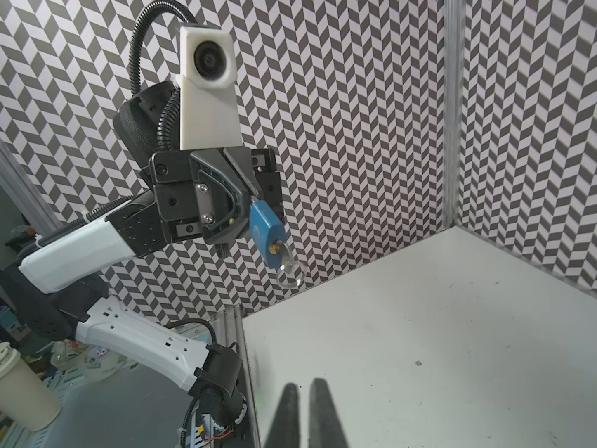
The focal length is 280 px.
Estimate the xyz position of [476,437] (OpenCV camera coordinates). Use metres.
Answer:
(0.267, 0.303, 0.396)

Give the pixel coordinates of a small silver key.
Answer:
[284, 257]

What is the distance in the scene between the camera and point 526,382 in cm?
44.5

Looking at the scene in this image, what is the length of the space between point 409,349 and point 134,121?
577 mm

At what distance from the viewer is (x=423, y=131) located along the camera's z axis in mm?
763

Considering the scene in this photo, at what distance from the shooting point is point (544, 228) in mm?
620

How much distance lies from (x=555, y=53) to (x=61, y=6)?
868 mm

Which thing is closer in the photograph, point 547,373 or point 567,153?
point 547,373

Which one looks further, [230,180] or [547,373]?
[547,373]

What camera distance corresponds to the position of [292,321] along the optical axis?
2.260ft

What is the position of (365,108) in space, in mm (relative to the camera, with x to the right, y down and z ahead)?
(165, -262, 695)

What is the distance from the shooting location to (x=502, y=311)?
0.577 meters

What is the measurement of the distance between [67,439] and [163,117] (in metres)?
0.701

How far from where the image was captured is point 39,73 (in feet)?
1.673

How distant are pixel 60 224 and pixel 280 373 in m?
0.566

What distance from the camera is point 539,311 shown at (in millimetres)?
557

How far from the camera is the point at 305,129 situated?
2.200 ft

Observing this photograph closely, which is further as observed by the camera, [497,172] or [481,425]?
[497,172]
